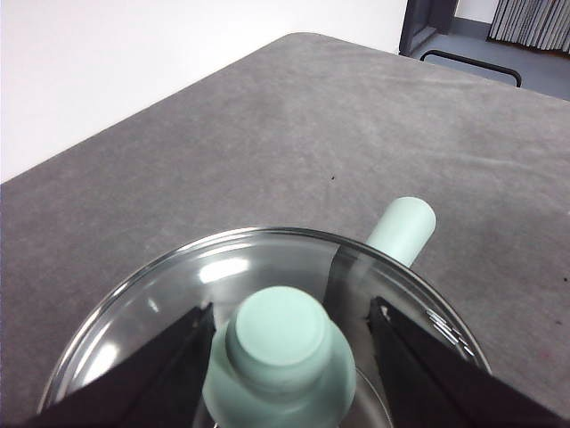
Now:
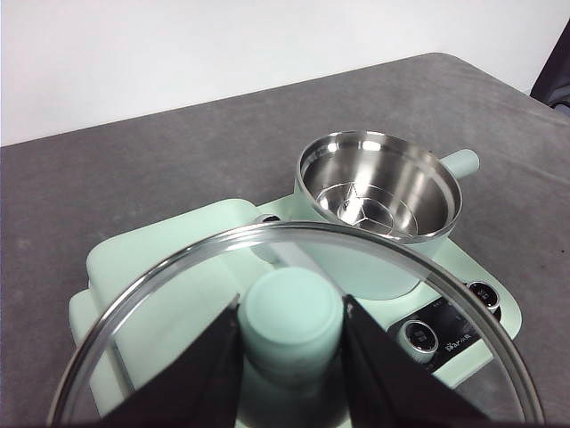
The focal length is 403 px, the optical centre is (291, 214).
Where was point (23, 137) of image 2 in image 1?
out of view
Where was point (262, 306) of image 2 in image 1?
moved
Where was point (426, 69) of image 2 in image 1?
[287, 59]
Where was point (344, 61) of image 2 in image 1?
[173, 76]
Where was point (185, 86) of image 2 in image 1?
out of view
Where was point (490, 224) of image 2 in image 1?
[458, 273]
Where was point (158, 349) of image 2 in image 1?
out of view
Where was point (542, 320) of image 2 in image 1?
out of view
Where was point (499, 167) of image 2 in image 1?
[426, 170]
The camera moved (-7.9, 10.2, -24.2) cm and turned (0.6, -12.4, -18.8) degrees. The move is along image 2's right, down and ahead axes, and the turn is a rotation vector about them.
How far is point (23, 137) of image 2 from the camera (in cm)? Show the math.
Match in image 1: out of view, so can't triangulate
Estimated depth ≈ 58.3 cm
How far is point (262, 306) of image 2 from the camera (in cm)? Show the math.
Match in image 1: it moved, so can't triangulate
Estimated depth ≈ 11.0 cm
